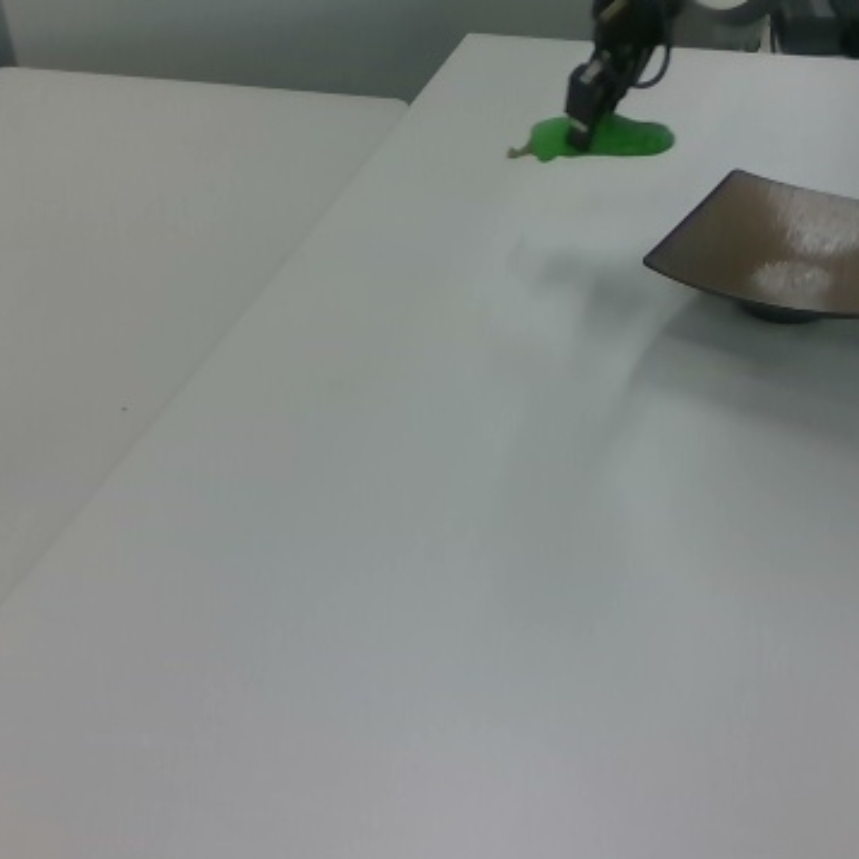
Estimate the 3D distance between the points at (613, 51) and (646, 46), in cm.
2.8
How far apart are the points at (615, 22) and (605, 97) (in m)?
0.079
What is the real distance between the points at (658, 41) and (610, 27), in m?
0.043
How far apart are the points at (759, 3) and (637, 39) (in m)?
0.192
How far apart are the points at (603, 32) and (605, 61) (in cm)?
2.5
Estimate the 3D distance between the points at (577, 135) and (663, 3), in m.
0.155
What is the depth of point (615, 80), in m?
1.284
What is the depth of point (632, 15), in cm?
122.2
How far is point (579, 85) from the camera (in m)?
1.257
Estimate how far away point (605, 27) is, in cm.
124.3
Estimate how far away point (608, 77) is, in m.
1.278
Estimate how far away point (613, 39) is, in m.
1.244
